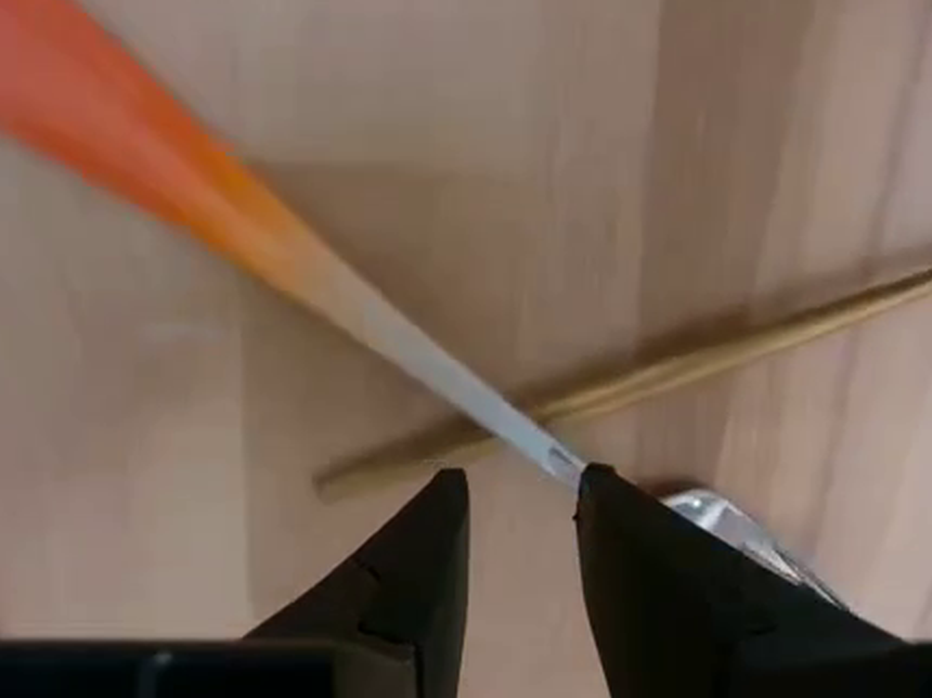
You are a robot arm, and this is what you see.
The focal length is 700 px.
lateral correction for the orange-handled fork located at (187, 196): left
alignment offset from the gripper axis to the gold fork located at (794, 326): right by 5 centimeters, up by 2 centimeters
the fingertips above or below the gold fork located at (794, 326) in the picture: below
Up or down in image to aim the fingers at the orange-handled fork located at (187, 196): up
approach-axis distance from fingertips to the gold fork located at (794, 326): 3 centimeters
